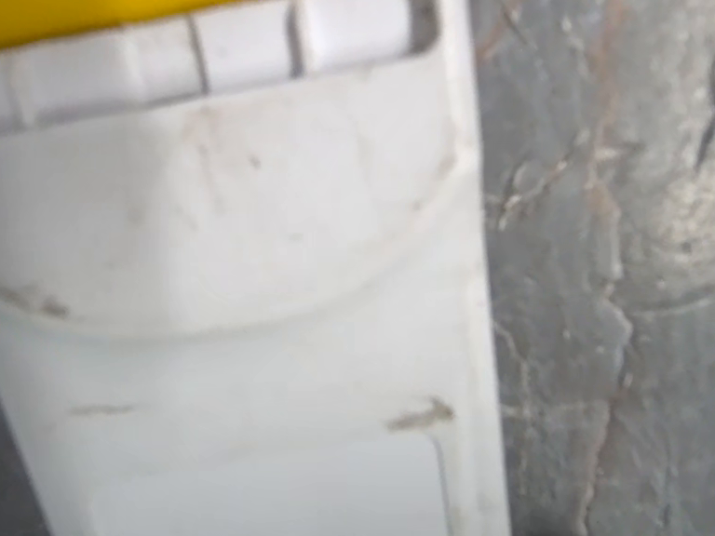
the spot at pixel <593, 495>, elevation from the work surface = 0.0 centimetres
